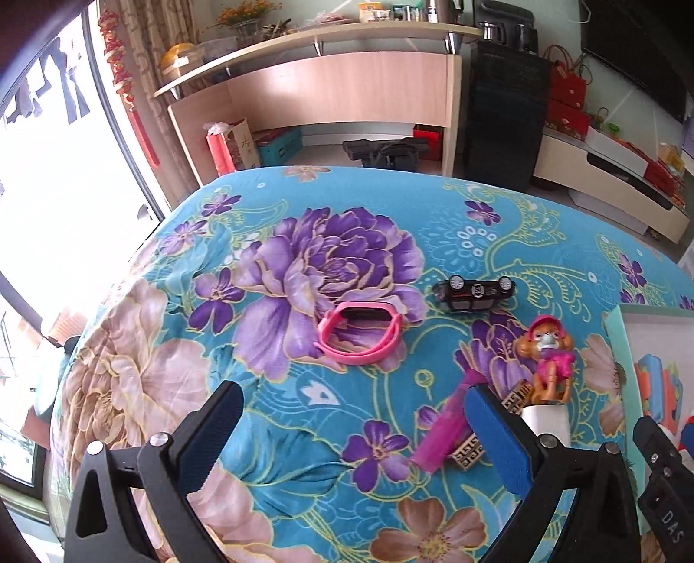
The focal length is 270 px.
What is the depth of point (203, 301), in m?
0.241
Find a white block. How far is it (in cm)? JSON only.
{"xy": [545, 419], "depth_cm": 13.2}
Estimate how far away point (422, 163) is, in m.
1.159
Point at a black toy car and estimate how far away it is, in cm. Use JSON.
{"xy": [456, 294], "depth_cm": 19.2}
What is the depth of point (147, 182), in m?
1.016
